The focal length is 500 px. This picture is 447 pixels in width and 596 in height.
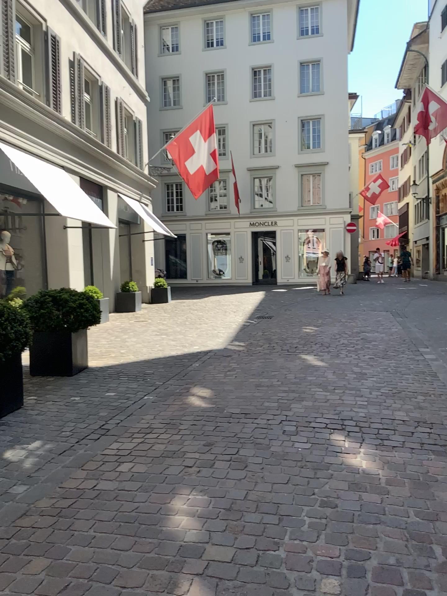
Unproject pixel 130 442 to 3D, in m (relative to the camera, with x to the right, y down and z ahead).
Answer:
(-0.67, 1.04, 3.53)

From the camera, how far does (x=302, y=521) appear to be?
7.87 feet

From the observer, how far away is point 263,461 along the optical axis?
3115mm

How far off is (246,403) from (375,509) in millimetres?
1975

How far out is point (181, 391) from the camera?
4852 mm

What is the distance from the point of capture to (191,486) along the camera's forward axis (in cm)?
279

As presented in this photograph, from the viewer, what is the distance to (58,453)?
3.38 m

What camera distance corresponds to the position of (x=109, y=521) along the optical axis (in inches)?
96.4

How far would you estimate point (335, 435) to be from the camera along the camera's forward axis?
11.7ft

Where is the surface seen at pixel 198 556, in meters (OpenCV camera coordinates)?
(-0.11, 1.12, 2.14)

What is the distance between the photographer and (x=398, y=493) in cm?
268

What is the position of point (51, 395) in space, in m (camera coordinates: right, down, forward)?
(-1.70, 0.97, 4.85)

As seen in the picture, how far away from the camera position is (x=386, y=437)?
11.5ft

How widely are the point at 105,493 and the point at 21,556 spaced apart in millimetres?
601

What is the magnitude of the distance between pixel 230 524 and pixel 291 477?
1.99 ft
